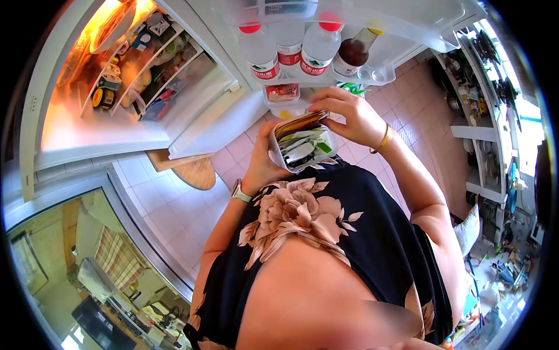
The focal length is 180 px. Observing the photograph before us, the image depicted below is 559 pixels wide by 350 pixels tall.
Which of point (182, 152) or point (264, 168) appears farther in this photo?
point (182, 152)

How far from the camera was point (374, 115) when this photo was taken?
262 mm

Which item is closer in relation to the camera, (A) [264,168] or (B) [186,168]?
(A) [264,168]

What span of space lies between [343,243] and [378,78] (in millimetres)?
447

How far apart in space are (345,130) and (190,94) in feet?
2.387

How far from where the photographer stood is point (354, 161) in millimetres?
1402

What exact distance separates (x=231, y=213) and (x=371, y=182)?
11.79 inches

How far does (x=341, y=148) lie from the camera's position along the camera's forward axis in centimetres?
140.6

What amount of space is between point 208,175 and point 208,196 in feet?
0.724

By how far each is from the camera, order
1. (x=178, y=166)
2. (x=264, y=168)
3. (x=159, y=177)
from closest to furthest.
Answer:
(x=264, y=168) → (x=159, y=177) → (x=178, y=166)

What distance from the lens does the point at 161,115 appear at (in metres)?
0.673

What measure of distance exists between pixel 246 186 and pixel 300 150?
0.466ft

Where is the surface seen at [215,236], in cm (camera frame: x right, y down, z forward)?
(-14.8, 12.3, 39.7)

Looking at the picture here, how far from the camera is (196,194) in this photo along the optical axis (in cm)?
102.2

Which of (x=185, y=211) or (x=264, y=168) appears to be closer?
(x=264, y=168)

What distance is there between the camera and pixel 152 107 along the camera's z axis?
0.564 meters

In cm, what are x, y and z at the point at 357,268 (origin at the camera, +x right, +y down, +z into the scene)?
(9.3, 9.6, 17.6)

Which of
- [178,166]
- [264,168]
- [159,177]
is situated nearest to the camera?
[264,168]

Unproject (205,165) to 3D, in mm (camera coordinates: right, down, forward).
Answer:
(-570, -159, 1325)

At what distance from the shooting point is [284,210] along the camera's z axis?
272mm

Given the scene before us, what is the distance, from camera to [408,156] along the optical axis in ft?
0.866

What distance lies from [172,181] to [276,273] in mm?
912

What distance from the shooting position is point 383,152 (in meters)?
0.278
